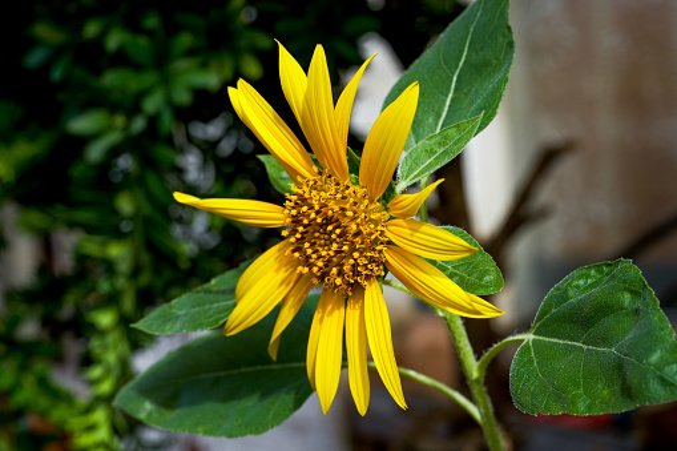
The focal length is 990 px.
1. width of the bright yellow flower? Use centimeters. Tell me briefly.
The bright yellow flower is roughly 9.6 cm across.
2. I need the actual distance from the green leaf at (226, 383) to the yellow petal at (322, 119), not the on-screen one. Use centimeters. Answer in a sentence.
The real-world distance between the green leaf at (226, 383) and the yellow petal at (322, 119) is approximately 10.4 cm.
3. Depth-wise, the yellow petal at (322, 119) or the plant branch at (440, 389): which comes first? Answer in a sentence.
Between the yellow petal at (322, 119) and the plant branch at (440, 389), the one that comes first in depth is the yellow petal.
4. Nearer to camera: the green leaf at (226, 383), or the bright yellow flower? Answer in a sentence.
Of the green leaf at (226, 383) and the bright yellow flower, the camera is closer to the bright yellow flower.
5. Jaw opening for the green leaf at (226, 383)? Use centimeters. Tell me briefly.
In reality, the green leaf at (226, 383) is 3.2 cm wide.
